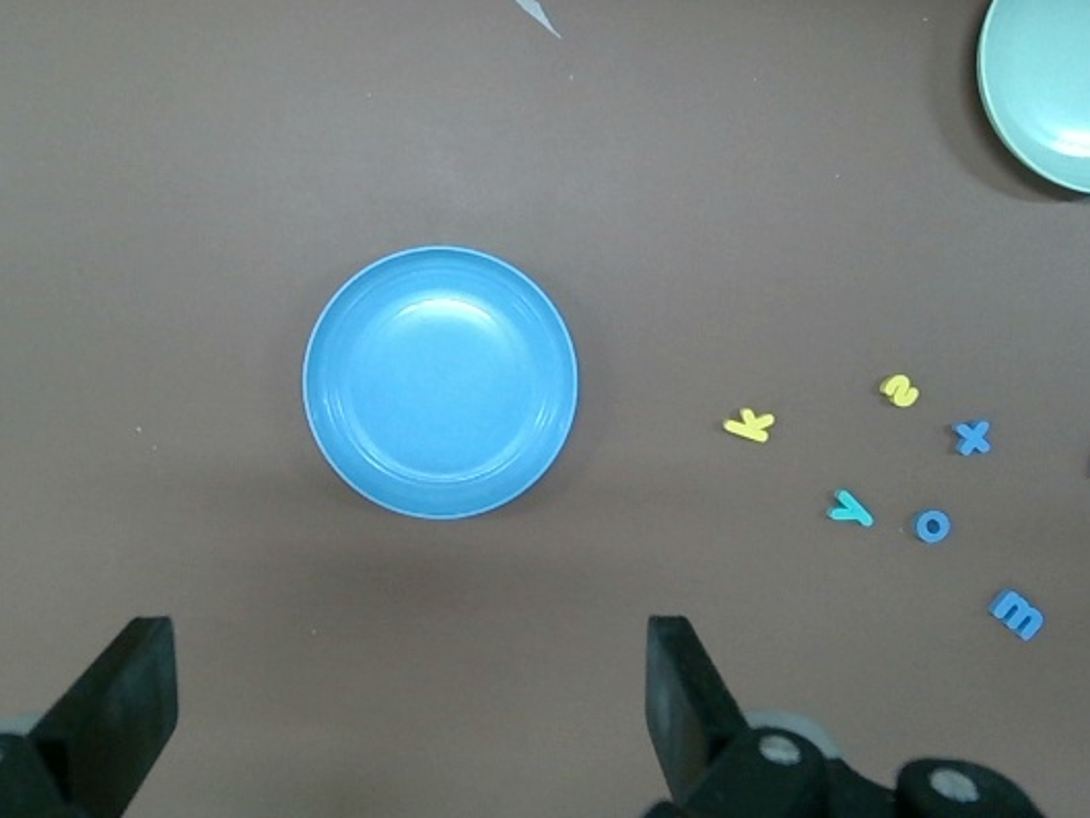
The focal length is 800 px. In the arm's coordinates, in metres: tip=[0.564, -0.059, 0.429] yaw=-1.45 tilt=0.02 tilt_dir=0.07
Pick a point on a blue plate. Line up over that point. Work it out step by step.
Blue plate: at (441, 359)
Going straight down, the gripper lands at: (450, 375)
Error right in the image ≈ -0.007 m
Error up in the image ≈ 0.012 m
Image right, in the arm's axes = (cos(yaw), sin(yaw)) = (cos(-1.45), sin(-1.45)) = (0.121, -0.993)
Image up, in the arm's axes = (-sin(yaw), cos(yaw)) = (0.993, 0.121)
Move = error right · image right + error up · image up = -0.007 · (0.121, -0.993) + 0.012 · (0.993, 0.121) = (0.011, 0.008) m
New position = tip + move = (0.564, -0.059) + (0.011, 0.008) = (0.575, -0.051) m
Distance to move = √(0.011² + 0.008²) = 0.014 m
Lined up already (within 0.02 m)? 0.014 < 0.02, so yes
